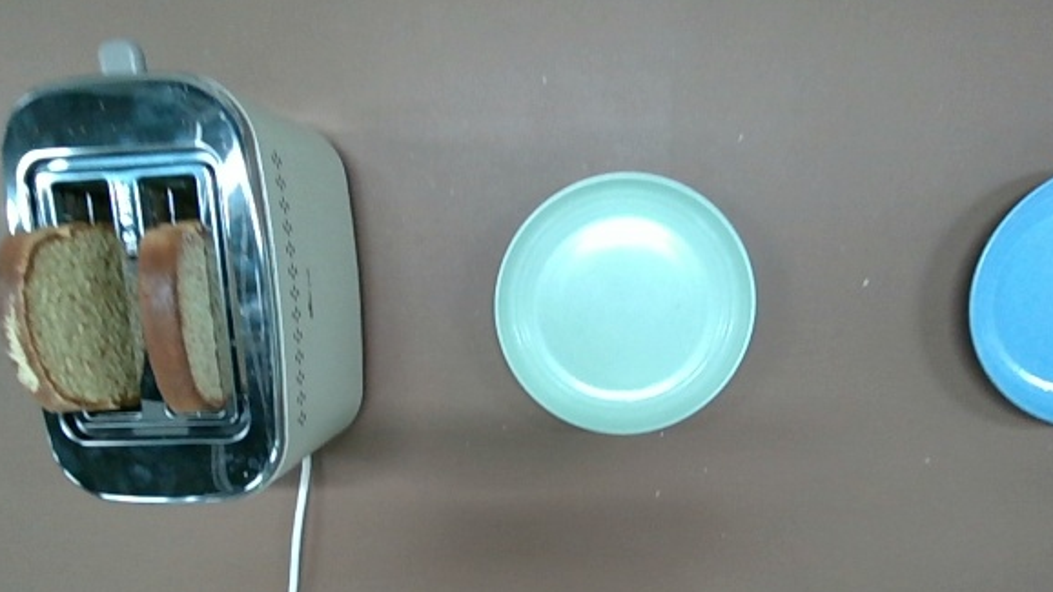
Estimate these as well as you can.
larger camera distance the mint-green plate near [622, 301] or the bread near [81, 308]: The mint-green plate
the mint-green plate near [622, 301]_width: 8 inches
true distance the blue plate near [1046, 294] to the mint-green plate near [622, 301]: 13 inches
